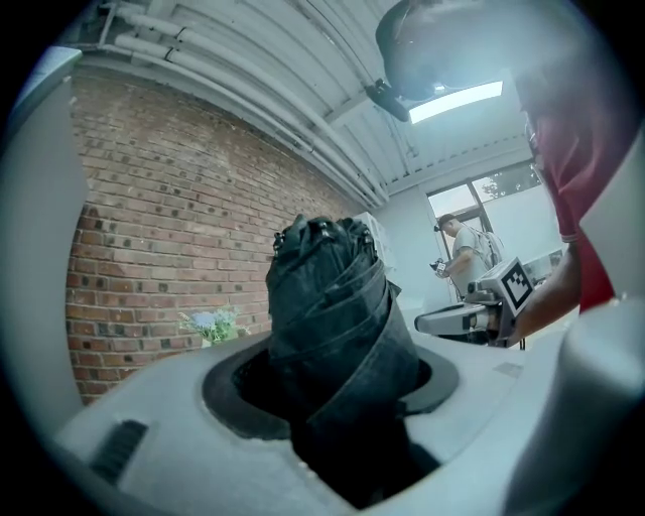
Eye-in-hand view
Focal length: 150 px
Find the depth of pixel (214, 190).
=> It's about 28.6 inches away.
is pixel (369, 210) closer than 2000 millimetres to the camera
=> no
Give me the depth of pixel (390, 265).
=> Roughly 80.8 inches from the viewpoint.
